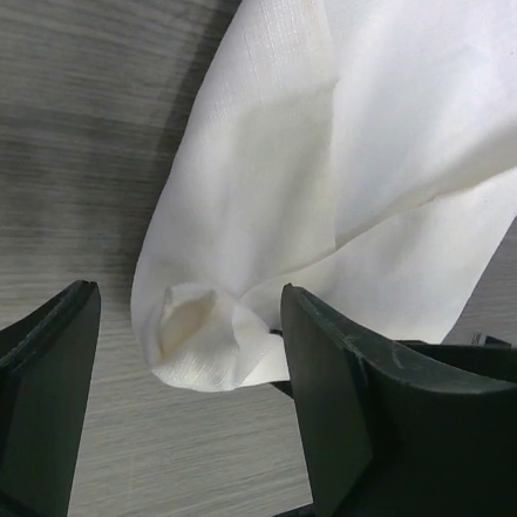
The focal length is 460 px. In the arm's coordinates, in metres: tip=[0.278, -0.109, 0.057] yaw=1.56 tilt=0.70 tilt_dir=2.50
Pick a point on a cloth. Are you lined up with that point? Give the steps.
Cloth: at (378, 124)
Where the gripper would land, going straight down: (148, 257)
Error right in the image ≈ 0.120 m
Error up in the image ≈ 0.046 m
Image right, in the arm's axes = (cos(yaw), sin(yaw)) = (cos(1.56), sin(1.56)) = (0.011, 1.000)
Image up, in the arm's axes = (-sin(yaw), cos(yaw)) = (-1.000, 0.011)
Move = error right × image right + error up × image up = 0.120 × (0.011, 1.000) + 0.046 × (-1.000, 0.011) = (-0.045, 0.121) m
Target = tip + move = (0.278, -0.109) + (-0.045, 0.121) = (0.233, 0.012) m
Length of the move = √((-0.045)² + 0.121²) = 0.129 m
Lined up (within 0.02 m)? 0.129 ≥ 0.02, so no
